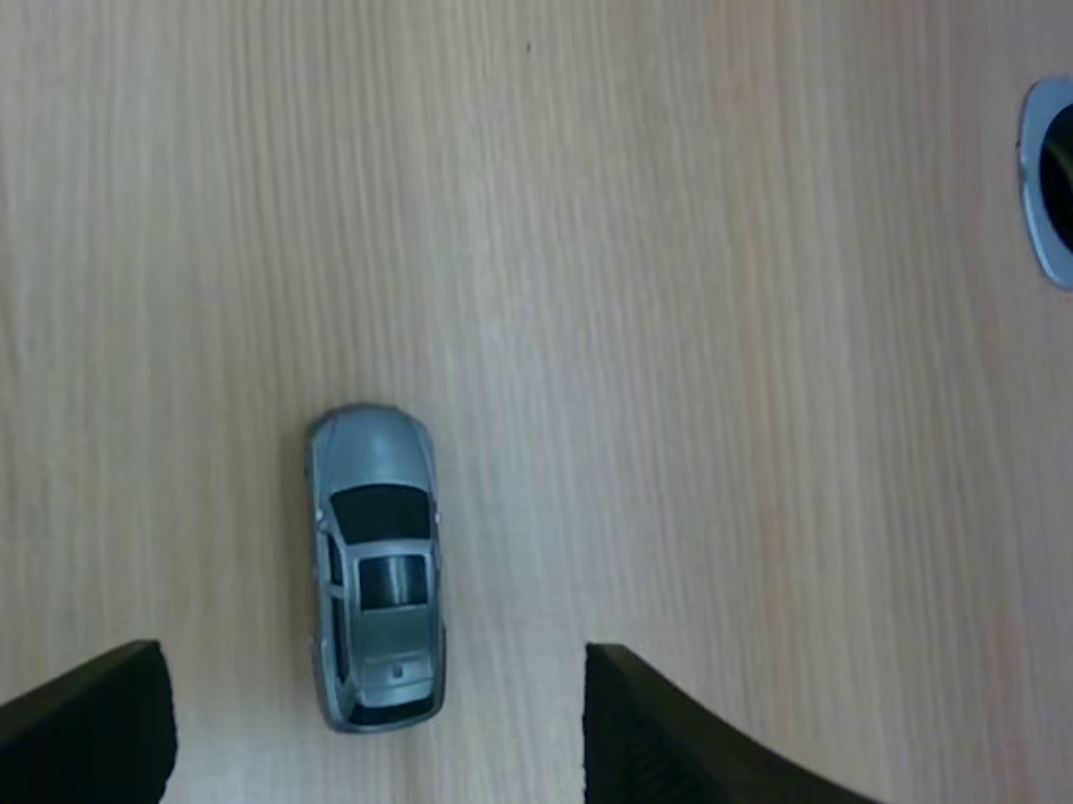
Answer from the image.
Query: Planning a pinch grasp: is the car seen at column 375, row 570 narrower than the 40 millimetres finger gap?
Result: yes
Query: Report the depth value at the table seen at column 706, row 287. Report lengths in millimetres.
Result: around 199 millimetres
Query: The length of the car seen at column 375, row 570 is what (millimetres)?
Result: around 67 millimetres
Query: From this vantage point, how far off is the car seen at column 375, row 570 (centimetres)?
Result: around 14.8 centimetres
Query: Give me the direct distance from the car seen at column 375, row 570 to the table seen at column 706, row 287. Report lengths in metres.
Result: around 0.119 metres
